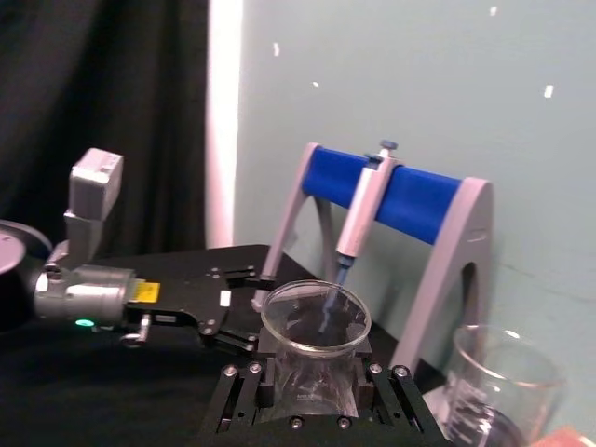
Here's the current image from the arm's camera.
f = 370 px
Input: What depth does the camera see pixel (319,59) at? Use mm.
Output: 690 millimetres, roughly.
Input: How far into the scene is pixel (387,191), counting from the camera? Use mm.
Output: It's 419 millimetres away.
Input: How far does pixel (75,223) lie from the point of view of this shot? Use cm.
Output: I'd estimate 28.5 centimetres.
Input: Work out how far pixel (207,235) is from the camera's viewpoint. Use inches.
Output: Pixel (207,235) sits about 44.5 inches away.
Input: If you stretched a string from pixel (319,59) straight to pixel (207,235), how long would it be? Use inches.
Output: Estimated: 25.3 inches.
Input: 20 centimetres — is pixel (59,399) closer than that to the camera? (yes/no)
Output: no
